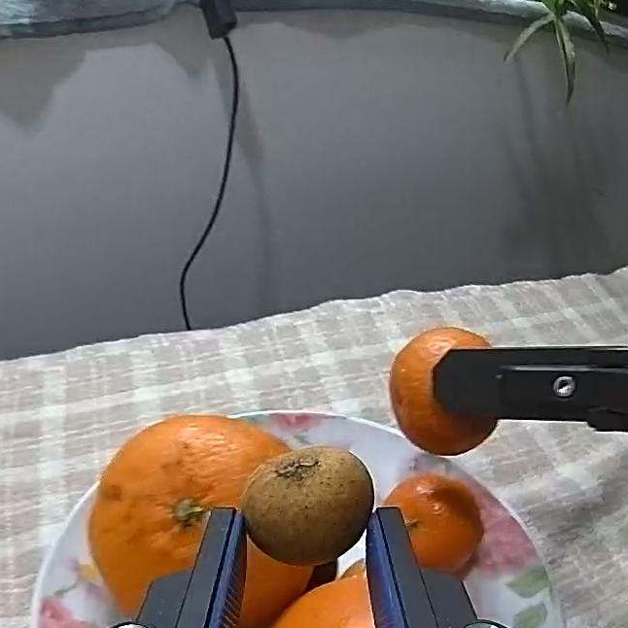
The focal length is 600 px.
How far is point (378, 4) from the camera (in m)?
0.390
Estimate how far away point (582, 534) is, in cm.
25.1
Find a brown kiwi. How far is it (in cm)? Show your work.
Pixel: (304, 500)
Opposite edges: (247, 527), (373, 485)
Size in the image = sqrt((373 - 247)^2 + (527 - 485)^2) = 133 px
Real size: about 2.7 cm
Depth = focal length * real size / size in the image = 600 * 2.7 / 133 = 12.2 cm
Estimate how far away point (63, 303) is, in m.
0.470
